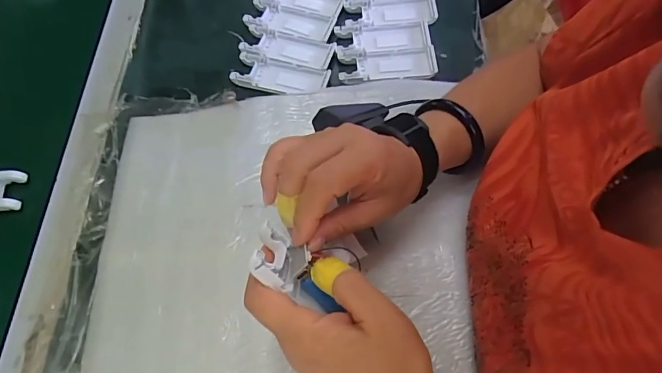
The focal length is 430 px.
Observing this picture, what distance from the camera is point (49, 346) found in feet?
1.13

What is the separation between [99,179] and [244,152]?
0.14m

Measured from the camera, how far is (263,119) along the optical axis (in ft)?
1.43

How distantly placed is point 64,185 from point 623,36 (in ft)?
1.55

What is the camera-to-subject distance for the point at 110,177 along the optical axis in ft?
1.38

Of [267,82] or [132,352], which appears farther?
[267,82]

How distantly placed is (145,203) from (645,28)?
0.40 m

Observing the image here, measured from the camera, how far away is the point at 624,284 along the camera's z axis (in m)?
0.20

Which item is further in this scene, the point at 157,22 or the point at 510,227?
the point at 157,22

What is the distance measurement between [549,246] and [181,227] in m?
0.30

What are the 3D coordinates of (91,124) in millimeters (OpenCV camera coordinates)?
(-250, -65, 450)

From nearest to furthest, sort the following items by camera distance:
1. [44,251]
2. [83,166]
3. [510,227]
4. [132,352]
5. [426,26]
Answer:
[510,227]
[132,352]
[44,251]
[83,166]
[426,26]

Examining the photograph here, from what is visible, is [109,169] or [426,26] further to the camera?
[426,26]

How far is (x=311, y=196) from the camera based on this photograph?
252mm

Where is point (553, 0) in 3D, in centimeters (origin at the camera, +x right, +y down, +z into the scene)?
(53.1, -44.1, 104.6)

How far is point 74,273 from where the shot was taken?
376mm

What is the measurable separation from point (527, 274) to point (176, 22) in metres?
0.47

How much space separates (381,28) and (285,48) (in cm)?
11.2

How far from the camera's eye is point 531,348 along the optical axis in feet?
0.83

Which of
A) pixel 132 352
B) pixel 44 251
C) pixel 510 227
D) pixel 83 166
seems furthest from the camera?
pixel 83 166

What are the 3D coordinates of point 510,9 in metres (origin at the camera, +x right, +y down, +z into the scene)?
(0.339, -0.332, 0.825)

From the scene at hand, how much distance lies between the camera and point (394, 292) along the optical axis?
0.36m

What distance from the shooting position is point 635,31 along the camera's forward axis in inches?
10.25
